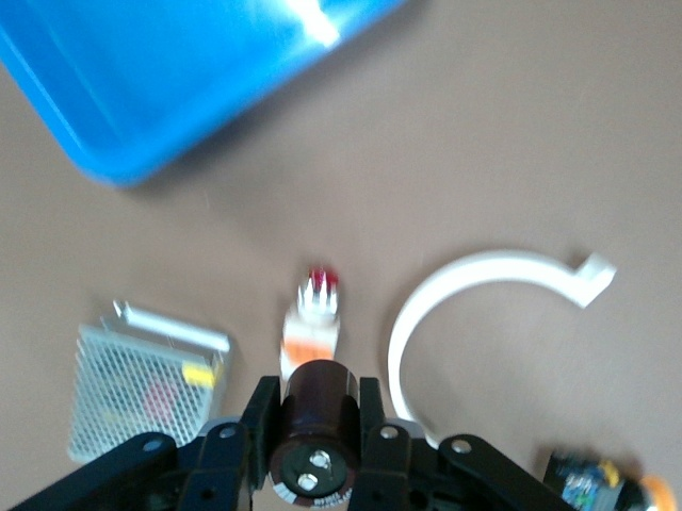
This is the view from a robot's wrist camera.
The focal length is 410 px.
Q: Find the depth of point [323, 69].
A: 10.7 inches
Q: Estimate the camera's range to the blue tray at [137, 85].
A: 11.1 inches
